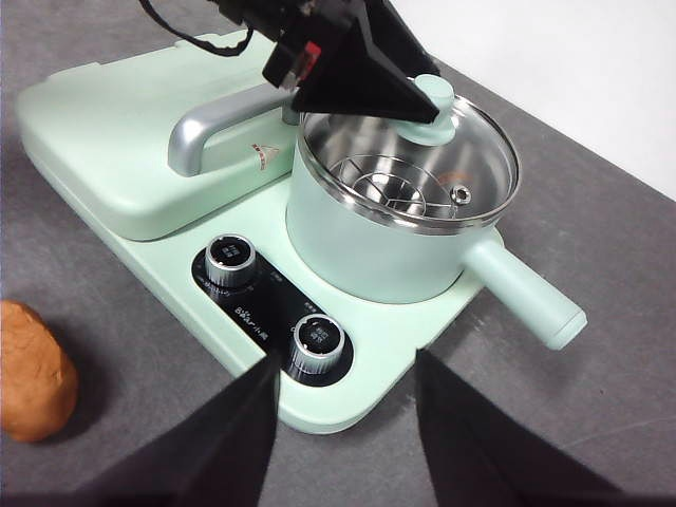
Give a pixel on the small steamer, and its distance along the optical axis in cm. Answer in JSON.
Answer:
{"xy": [370, 243], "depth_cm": 30.3}

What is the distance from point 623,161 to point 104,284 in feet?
2.107

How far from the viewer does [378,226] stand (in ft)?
0.953

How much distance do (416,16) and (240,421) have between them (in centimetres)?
77.6

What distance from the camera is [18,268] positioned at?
0.365 meters

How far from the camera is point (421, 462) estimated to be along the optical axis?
33.5 cm

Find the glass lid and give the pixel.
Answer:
(423, 158)

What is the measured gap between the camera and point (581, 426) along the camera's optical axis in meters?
0.381

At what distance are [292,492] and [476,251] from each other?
19.7 centimetres

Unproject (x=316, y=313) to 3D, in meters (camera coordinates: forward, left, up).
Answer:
(0.329, 0.021, -0.042)

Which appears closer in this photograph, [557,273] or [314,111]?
[314,111]

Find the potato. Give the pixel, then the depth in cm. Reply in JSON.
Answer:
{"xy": [32, 370], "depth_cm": 27.7}

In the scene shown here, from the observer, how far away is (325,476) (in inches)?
12.44

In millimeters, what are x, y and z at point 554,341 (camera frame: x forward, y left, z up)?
(292, -127, -55)

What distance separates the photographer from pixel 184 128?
325mm

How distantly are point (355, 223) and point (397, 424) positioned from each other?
0.515 ft

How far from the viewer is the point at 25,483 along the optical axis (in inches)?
10.94

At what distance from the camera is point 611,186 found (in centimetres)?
61.4

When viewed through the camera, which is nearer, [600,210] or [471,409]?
[471,409]
